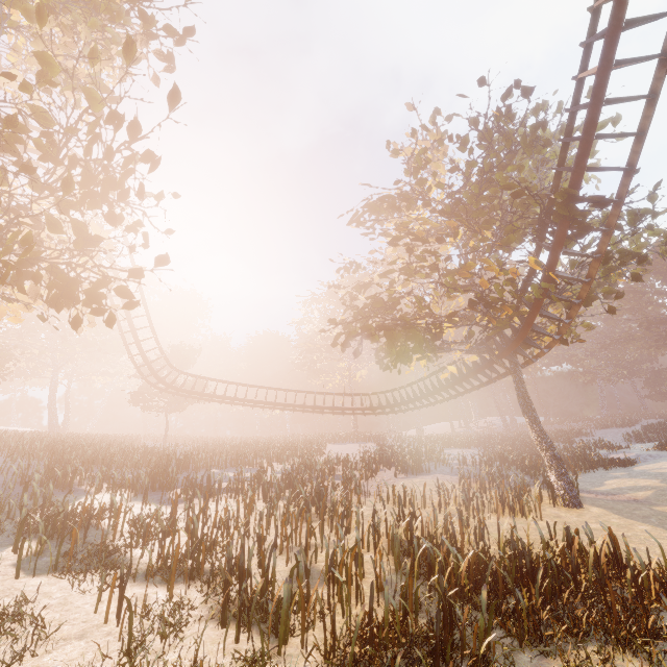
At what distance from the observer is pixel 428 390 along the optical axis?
2503 centimetres

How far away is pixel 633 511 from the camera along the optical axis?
44.6ft

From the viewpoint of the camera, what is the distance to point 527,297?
1298cm

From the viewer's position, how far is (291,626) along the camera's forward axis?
240 inches

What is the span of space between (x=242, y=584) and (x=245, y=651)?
4.59ft

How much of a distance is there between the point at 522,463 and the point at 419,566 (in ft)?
64.7

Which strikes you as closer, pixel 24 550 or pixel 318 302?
pixel 24 550

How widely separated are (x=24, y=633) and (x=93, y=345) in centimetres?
4087

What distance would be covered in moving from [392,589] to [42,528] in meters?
9.93

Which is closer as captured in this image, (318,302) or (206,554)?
(206,554)

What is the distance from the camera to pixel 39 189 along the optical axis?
693 centimetres

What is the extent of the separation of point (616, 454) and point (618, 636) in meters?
29.4

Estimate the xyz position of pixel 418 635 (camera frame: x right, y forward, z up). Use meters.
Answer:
(1.46, 5.72, -5.17)

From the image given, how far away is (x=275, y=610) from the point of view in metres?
6.18

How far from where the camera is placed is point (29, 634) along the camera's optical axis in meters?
5.88

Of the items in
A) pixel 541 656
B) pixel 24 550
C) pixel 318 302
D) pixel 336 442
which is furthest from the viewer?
pixel 318 302

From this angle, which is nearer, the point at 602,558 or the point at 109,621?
the point at 109,621

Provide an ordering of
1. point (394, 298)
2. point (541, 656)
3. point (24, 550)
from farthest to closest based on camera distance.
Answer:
point (394, 298) → point (24, 550) → point (541, 656)

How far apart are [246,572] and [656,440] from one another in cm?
4566

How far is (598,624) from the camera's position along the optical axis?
20.7 ft

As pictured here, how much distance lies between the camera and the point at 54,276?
7.14 meters

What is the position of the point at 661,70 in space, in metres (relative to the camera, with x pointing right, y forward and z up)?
(9.03, 9.19, 7.25)

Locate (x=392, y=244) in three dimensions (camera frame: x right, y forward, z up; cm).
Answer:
(247, 1402, 374)
